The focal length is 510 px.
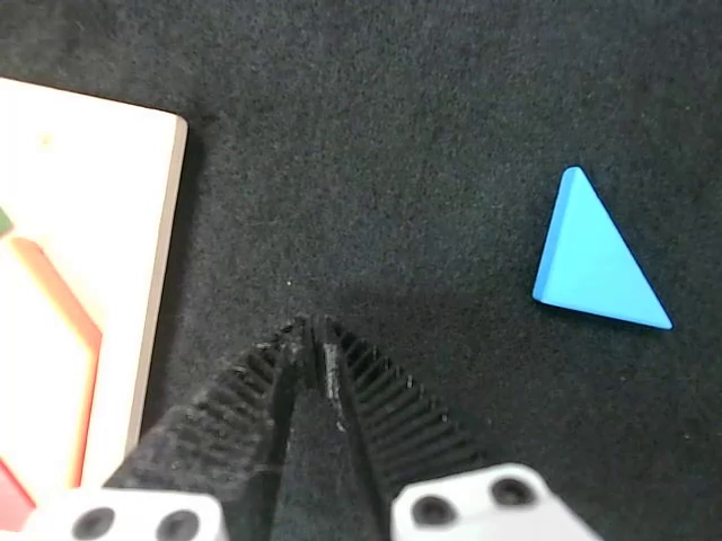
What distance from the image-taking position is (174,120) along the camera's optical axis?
12.3 centimetres

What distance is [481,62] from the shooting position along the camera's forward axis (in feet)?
0.430

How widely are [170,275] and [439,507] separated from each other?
0.090m

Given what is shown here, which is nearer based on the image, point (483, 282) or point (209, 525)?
point (209, 525)

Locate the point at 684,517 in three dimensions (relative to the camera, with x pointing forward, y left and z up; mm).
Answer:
(141, -91, -71)

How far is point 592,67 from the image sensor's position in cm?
13.2

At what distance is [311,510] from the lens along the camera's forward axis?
14.0cm

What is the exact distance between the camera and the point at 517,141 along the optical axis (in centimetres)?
13.3

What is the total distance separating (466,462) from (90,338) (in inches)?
3.76

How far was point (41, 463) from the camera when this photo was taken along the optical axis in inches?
5.07

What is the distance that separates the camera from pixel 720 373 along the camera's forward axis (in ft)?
0.453

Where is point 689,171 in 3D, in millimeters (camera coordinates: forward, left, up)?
(134, -87, 24)

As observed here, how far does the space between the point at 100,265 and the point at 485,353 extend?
0.102m

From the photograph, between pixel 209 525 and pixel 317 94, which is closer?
pixel 209 525

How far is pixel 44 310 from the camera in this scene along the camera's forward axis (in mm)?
126

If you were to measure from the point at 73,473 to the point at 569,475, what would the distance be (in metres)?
0.130

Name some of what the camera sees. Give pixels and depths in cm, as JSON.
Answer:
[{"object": "blue triangle", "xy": [589, 265], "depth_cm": 12.6}]
